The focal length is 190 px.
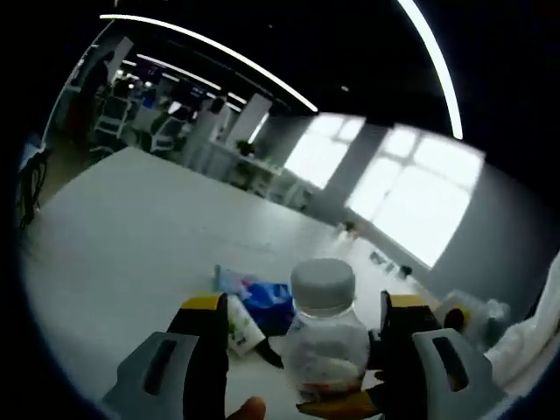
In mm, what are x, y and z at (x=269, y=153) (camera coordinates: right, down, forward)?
(-881, -1875, 5356)

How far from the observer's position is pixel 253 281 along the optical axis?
0.395 metres

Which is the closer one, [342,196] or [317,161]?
[342,196]

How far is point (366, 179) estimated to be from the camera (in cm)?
285.9

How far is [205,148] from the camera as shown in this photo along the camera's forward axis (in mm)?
1149

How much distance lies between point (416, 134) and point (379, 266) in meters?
2.343

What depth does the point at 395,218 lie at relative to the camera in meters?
2.352

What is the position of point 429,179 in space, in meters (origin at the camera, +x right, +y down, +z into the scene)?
(1.789, -0.490, 2.052)

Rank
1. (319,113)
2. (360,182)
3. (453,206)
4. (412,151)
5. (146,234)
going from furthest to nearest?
(319,113) > (360,182) > (412,151) > (453,206) > (146,234)

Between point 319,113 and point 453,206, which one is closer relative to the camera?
point 453,206

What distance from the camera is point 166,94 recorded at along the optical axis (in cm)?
314.0

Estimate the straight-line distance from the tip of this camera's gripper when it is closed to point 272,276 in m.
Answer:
0.378

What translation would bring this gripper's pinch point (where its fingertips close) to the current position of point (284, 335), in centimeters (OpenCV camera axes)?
(-2.3, 18.1, 18.1)

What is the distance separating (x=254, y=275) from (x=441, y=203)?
2.420 m

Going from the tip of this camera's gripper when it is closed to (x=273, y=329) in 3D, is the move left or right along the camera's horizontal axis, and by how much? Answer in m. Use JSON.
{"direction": "left", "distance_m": 0.044}

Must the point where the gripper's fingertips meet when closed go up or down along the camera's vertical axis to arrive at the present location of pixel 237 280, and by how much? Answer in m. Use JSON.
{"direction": "down", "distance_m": 0.076}

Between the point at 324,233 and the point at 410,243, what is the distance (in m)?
1.564

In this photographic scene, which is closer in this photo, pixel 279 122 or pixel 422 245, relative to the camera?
pixel 422 245

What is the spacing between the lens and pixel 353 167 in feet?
10.179

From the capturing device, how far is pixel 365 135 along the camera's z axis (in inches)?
120.67

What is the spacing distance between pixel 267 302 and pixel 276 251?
1.018ft

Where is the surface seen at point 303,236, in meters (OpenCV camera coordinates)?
(0.025, 0.106, 0.935)

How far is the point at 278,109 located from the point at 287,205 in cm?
438.3

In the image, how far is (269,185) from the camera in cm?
296.3

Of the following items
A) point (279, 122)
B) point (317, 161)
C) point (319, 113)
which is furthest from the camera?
point (279, 122)

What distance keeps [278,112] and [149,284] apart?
21.990 ft

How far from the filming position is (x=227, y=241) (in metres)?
0.514
